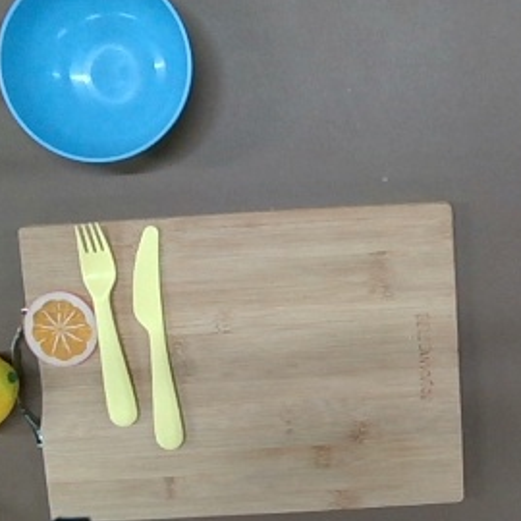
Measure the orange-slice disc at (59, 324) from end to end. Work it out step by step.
Real size ≈ 5.7 cm
Edge pixels: (59, 292), (59, 365)
Size in the image = 365 − 292 = 73 px
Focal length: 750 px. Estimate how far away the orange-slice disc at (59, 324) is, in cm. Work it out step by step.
Distance = focal length × real size / size in the image = 750 × 5.7 / 73 = 58.6 cm
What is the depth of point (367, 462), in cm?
58.6
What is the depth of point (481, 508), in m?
0.603
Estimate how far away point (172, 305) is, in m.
0.570
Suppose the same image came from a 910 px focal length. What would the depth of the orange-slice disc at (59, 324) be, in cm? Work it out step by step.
Distance = focal length × real size / size in the image = 910 × 5.7 / 73 = 71.1 cm
